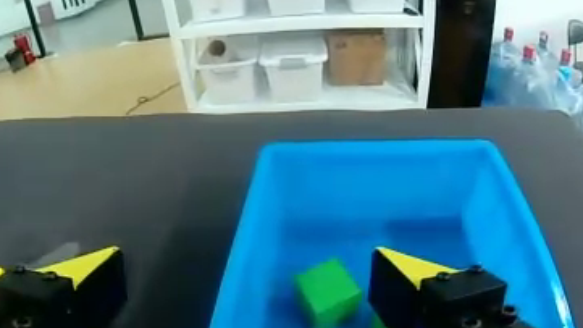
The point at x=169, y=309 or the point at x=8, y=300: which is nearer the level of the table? point at x=169, y=309
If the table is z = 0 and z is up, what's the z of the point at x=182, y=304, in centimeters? 0.0
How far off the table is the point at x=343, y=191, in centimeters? 3.7
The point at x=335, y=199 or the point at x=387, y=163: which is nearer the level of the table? point at x=335, y=199
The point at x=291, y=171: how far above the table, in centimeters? 5.6
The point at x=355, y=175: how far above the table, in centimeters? 5.1
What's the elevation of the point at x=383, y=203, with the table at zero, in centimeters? 2.4
